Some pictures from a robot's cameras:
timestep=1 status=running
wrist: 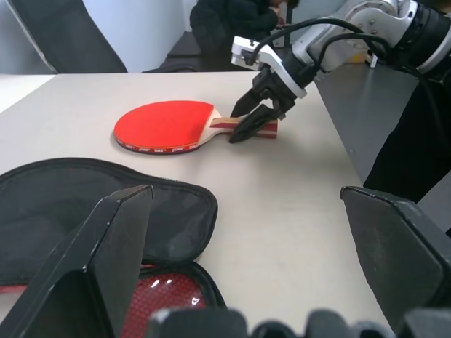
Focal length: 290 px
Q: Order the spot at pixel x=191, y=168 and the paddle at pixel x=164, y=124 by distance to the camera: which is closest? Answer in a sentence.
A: Between the spot at pixel x=191, y=168 and the paddle at pixel x=164, y=124, the lens is nearest to the spot at pixel x=191, y=168.
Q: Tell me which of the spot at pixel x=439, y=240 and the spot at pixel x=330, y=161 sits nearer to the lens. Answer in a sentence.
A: Out of the spot at pixel x=439, y=240 and the spot at pixel x=330, y=161, closest to the camera is the spot at pixel x=439, y=240.
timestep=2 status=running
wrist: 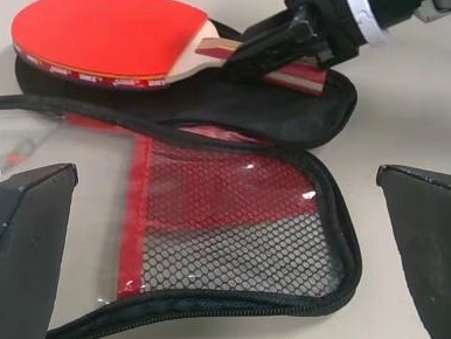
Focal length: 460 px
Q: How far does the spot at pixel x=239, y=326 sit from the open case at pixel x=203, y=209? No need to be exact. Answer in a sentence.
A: As the crow flies, the open case at pixel x=203, y=209 to the spot at pixel x=239, y=326 is 0.07 m.
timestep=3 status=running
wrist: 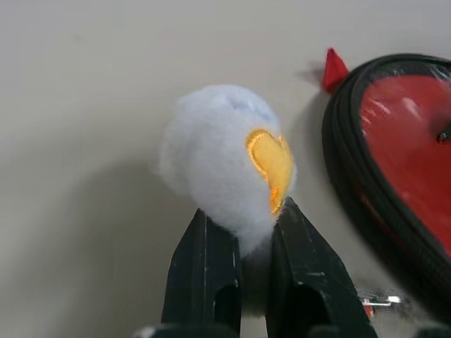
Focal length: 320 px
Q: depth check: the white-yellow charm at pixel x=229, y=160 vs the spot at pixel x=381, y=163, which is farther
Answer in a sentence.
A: Seen from the camera, of the white-yellow charm at pixel x=229, y=160 and the spot at pixel x=381, y=163 the further one is the spot at pixel x=381, y=163.
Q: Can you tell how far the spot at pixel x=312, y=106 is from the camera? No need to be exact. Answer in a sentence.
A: The photo places the spot at pixel x=312, y=106 at a depth of 0.17 m.
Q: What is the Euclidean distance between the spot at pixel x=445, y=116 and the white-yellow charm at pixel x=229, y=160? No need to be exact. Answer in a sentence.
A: A string stretched from the spot at pixel x=445, y=116 to the white-yellow charm at pixel x=229, y=160 would measure 0.16 m.
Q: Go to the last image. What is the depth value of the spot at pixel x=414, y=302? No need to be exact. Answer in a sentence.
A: The spot at pixel x=414, y=302 lies at roughly 0.12 m from the camera.
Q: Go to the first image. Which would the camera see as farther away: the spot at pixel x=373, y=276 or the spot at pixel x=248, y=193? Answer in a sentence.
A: Between the spot at pixel x=373, y=276 and the spot at pixel x=248, y=193, the more distant from the lens is the spot at pixel x=248, y=193.
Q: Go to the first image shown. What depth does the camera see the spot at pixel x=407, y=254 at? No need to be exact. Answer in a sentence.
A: From the lens, the spot at pixel x=407, y=254 is about 0.07 m away.
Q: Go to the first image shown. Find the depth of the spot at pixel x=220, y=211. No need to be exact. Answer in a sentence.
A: Relative to the camera, the spot at pixel x=220, y=211 sits at a depth of 0.31 m.
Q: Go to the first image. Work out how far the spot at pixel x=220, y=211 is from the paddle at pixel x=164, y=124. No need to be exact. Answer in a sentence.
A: A string stretched from the spot at pixel x=220, y=211 to the paddle at pixel x=164, y=124 would measure 0.20 m.
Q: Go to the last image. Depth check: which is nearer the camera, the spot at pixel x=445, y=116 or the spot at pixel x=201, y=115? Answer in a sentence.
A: Between the spot at pixel x=445, y=116 and the spot at pixel x=201, y=115, the lens is nearest to the spot at pixel x=201, y=115.
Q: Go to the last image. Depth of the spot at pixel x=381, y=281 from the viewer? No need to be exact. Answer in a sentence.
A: Measured from the camera, the spot at pixel x=381, y=281 is 0.12 m away.
